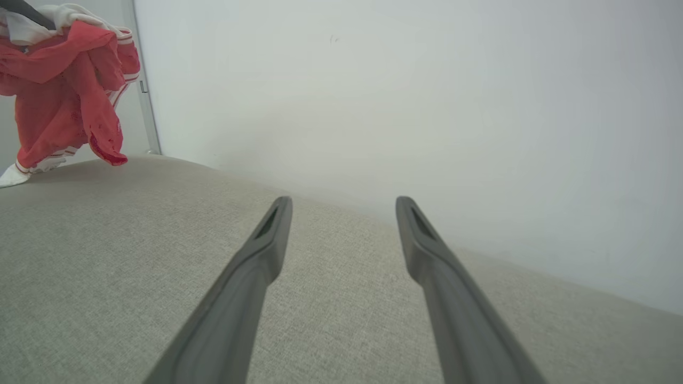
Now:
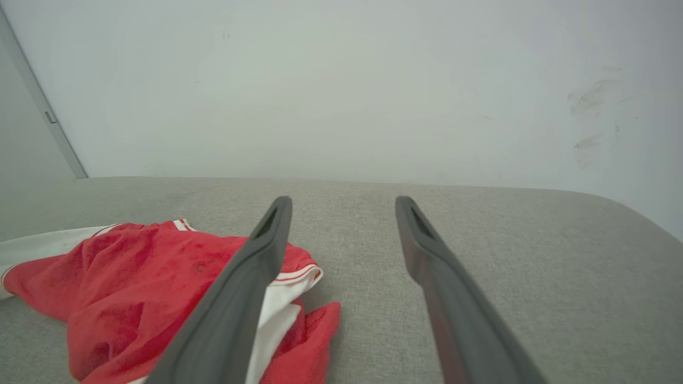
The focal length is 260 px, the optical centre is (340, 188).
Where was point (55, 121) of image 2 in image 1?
[147, 93]
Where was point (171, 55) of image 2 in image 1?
[270, 51]
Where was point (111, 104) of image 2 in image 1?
[200, 88]
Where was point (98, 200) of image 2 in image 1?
[156, 186]
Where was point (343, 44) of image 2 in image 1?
[468, 71]
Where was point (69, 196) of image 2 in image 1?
[131, 172]
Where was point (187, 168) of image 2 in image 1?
[253, 168]
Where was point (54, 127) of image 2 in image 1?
[144, 98]
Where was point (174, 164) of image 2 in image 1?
[242, 160]
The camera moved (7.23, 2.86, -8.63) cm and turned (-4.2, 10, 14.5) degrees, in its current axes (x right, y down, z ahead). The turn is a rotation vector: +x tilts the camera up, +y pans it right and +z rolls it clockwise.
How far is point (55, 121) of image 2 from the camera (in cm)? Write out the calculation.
In image 1: (147, 93)
Lens distortion: too large to triangulate
Estimated depth: about 76.1 cm
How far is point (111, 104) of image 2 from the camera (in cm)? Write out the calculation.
In image 1: (200, 88)
Lens distortion: too large to triangulate
Estimated depth: about 69.7 cm
